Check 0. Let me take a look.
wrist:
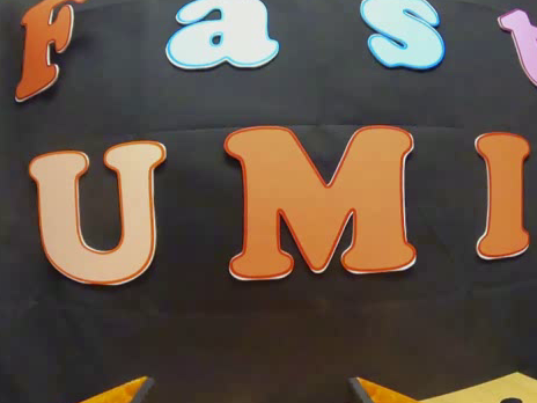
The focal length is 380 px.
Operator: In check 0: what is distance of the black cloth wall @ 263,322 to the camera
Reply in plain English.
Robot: Maybe 26.6 inches.
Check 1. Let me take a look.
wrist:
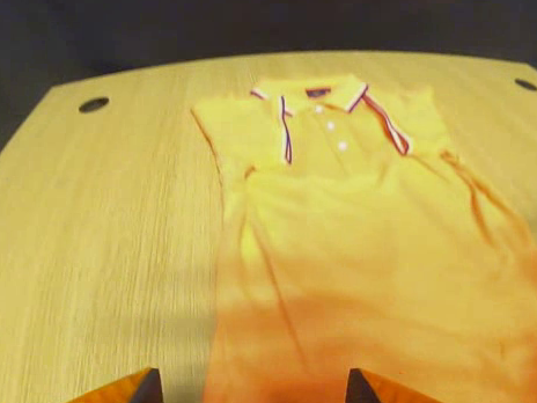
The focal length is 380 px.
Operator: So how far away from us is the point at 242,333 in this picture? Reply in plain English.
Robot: About 8.8 inches.
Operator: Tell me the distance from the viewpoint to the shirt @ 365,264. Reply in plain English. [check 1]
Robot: Looks like 10.2 inches.
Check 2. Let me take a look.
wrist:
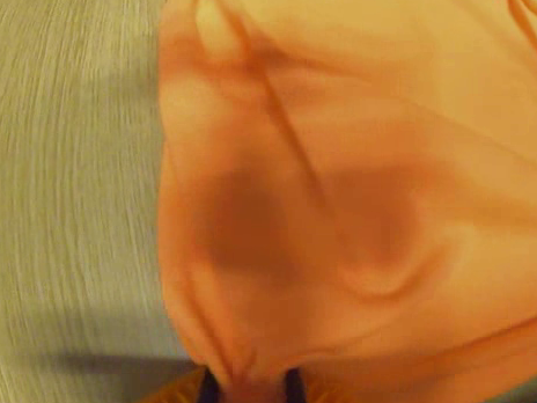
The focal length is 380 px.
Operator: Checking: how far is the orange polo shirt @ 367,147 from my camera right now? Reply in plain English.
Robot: It's 6.5 inches away.
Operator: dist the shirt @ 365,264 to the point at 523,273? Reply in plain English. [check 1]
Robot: Just about 5.4 inches.
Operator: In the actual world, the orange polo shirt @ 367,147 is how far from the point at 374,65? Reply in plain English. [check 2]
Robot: The distance is about 2.3 inches.
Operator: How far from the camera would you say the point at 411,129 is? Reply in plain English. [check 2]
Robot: 6.7 inches from the camera.
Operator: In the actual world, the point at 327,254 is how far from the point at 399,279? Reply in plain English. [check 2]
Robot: About 1.3 inches apart.
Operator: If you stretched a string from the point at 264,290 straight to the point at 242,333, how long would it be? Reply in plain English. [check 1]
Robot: roughly 1.5 inches
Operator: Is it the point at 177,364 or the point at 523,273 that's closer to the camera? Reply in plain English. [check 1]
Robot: It looks like the point at 177,364 is nearer.
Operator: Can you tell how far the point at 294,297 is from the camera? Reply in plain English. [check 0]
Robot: Looks like 26.9 inches.
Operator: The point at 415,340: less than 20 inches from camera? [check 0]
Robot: No.
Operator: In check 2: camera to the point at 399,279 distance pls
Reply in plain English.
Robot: About 5.7 inches from the camera.
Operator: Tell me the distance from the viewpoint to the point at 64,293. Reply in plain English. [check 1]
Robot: About 9.8 inches from the camera.
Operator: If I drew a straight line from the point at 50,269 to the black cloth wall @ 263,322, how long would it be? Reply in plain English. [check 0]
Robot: Just about 17.8 inches.
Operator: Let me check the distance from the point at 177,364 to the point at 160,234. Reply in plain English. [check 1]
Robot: I get 5.0 inches.
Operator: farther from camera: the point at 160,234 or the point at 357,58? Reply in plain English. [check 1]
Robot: The point at 357,58 is farther.
